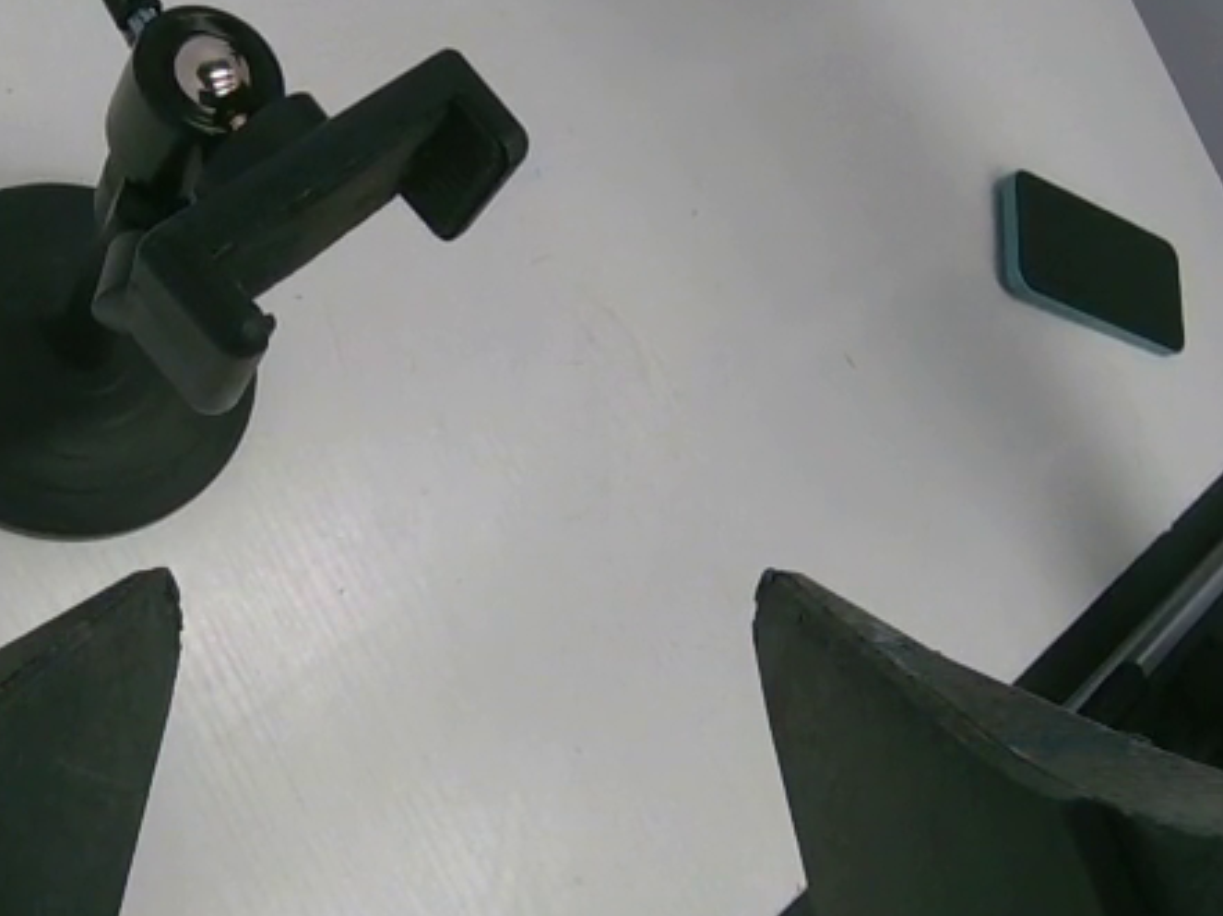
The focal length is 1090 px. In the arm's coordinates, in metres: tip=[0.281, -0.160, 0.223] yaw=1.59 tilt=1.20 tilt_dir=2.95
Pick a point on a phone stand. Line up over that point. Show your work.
Phone stand: at (70, 383)
Where the gripper would land: (150, 685)
Gap right in the picture ≈ -0.033 m
Gap up in the picture ≈ 0.086 m
Picture right, in the arm's axes = (cos(yaw), sin(yaw)) = (cos(1.59), sin(1.59)) = (-0.019, 1.000)
Picture up, in the arm's axes = (-sin(yaw), cos(yaw)) = (-1.000, -0.019)
Move = gap right × picture right + gap up × picture up = -0.033 × (-0.019, 1.000) + 0.086 × (-1.000, -0.019) = (-0.085, -0.035) m
New position = tip + move = (0.281, -0.160) + (-0.085, -0.035) = (0.196, -0.195) m
Distance to move = √((-0.085)² + (-0.035)²) = 0.092 m
Lined up already (within 0.02 m)? 0.092 ≥ 0.02, so no
